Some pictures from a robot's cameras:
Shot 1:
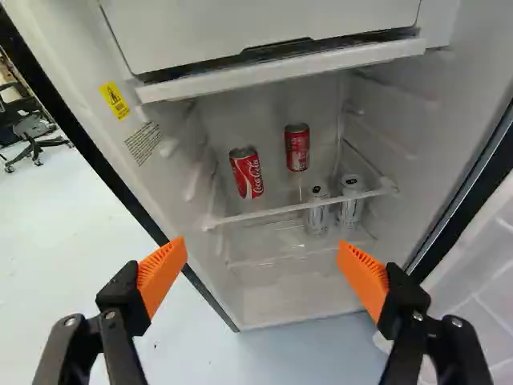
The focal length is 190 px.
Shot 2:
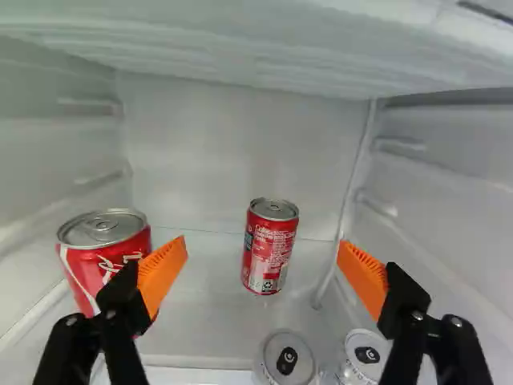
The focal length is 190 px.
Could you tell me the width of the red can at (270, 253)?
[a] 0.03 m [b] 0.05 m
[b] 0.05 m
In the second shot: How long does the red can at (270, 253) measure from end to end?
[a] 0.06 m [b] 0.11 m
[b] 0.11 m
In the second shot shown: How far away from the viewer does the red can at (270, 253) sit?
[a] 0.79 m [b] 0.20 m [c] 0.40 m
[b] 0.20 m
